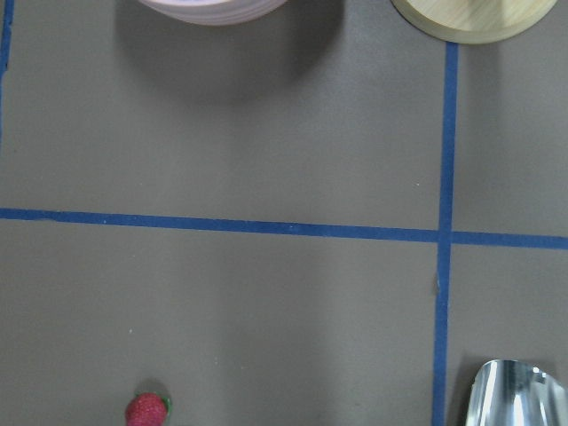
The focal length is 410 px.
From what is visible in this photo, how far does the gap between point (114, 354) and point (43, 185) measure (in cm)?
16.3

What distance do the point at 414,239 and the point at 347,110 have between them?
119 mm

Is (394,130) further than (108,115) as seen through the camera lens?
No

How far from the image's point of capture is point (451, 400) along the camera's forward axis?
1.054ft

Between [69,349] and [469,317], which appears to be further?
[69,349]

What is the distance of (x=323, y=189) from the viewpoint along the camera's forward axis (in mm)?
340

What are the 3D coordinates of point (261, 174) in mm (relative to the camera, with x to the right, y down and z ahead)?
(-20, -32, 347)

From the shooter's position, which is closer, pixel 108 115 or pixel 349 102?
pixel 349 102

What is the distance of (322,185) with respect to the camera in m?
0.341

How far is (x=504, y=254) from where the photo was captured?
0.323m

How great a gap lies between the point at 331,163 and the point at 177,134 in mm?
136

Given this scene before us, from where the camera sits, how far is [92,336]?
1.168 ft

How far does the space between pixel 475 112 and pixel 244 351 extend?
0.271m

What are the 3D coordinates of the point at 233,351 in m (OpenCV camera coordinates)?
(-0.043, 0.117, 0.342)

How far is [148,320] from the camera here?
35.1 centimetres

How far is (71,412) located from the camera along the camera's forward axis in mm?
355

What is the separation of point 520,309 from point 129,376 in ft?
1.066

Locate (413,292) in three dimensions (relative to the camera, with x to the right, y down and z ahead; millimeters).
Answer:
(102, 65, 329)

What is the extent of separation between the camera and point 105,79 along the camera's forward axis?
367mm

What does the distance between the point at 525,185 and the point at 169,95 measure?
30.4 centimetres

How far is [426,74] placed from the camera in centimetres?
33.6
